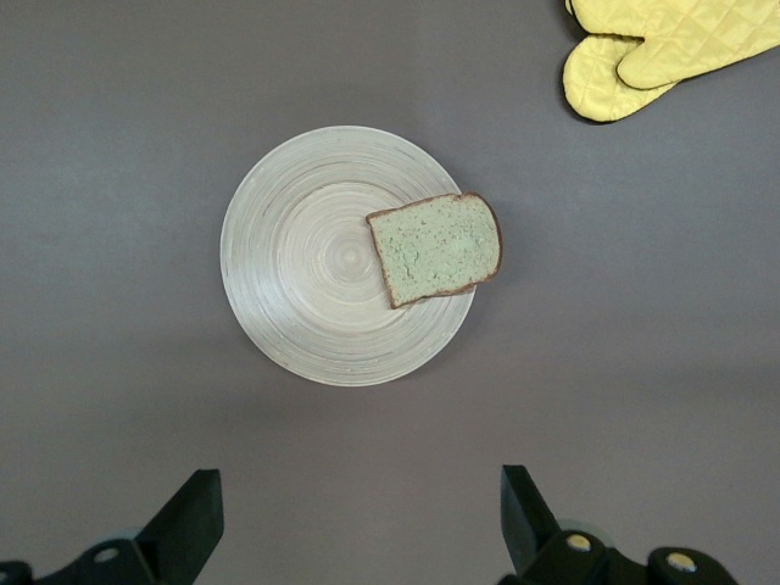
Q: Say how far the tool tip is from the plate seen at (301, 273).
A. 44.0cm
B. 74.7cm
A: A.
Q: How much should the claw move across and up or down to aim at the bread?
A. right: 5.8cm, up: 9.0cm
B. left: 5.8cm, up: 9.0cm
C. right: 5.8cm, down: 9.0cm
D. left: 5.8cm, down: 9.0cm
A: A.
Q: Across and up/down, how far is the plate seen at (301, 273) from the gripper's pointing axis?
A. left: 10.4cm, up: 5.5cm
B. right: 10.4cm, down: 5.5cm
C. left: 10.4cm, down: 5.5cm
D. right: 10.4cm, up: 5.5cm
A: A.
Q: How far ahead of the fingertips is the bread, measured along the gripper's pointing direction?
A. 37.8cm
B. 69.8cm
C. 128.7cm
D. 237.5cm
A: A.
